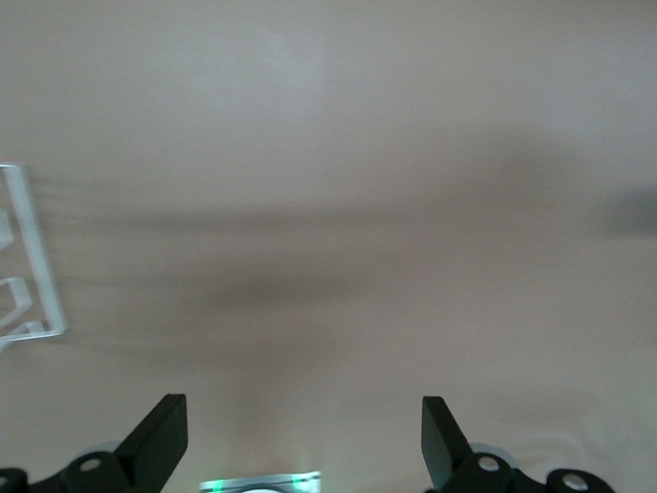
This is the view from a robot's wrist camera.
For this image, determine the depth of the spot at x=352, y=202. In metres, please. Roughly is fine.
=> Approx. 0.57 metres.
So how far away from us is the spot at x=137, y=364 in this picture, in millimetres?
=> Approx. 593 millimetres.
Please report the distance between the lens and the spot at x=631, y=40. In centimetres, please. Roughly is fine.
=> Approx. 56 centimetres.
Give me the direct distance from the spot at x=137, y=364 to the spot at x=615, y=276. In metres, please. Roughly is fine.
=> Approx. 0.80 metres.
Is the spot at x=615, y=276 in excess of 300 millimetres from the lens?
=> Yes.
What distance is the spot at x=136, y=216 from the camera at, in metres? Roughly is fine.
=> Approx. 0.53 metres.
